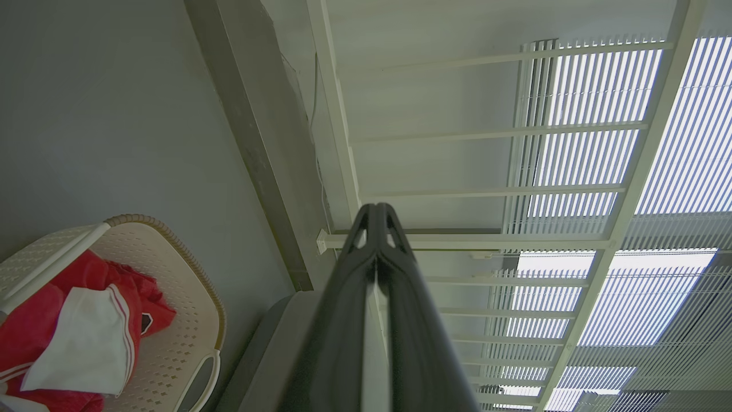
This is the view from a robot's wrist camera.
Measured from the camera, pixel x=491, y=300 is one hundred eleven centimetres away.
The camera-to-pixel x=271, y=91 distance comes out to seventy-six centimetres.
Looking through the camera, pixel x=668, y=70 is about sixty centimetres away.
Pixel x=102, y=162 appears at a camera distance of forty-one centimetres.
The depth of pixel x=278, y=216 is eighty-three centimetres.
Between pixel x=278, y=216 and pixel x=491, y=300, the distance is eighty-nine centimetres.
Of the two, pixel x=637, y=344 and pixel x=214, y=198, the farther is pixel x=637, y=344.
